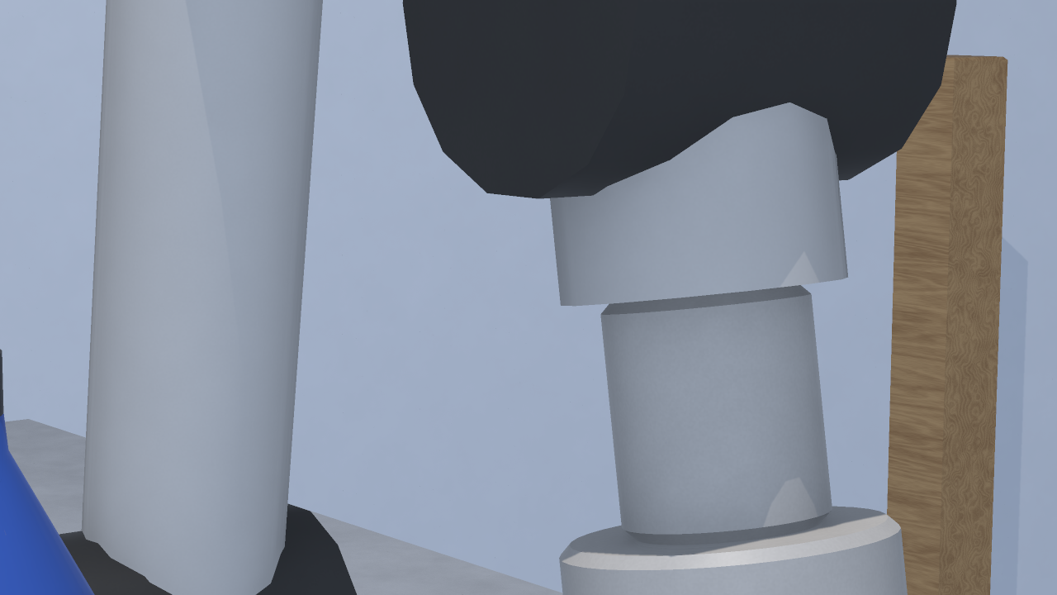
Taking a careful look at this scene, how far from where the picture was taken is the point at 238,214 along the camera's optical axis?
0.73m

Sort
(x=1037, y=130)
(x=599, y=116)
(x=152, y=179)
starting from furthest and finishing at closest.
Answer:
1. (x=1037, y=130)
2. (x=152, y=179)
3. (x=599, y=116)

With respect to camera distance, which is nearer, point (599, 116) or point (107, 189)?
point (599, 116)

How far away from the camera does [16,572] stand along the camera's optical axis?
1.860 feet

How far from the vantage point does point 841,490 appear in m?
3.14

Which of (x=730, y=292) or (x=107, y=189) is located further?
(x=107, y=189)

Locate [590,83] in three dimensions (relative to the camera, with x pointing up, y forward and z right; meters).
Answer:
(0.047, 0.503, 0.014)

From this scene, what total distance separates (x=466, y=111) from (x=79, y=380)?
2.35 m

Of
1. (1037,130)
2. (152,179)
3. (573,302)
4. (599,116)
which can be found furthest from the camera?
(1037,130)

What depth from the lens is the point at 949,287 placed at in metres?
2.76

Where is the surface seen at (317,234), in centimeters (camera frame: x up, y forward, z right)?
(8.0, 288.6, -26.6)

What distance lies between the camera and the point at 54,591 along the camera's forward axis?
574 millimetres

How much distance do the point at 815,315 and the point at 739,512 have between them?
101.84 inches

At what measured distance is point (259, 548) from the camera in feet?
2.54

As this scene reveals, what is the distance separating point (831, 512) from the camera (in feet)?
1.86

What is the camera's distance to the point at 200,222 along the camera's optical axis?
0.73 m

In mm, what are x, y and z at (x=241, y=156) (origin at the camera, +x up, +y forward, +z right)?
(45, 728, -91)

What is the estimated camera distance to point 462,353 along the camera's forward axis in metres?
2.96

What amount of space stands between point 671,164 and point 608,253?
2.6 cm

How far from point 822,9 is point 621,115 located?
58 millimetres

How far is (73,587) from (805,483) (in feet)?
0.62

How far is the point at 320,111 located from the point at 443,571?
1348mm
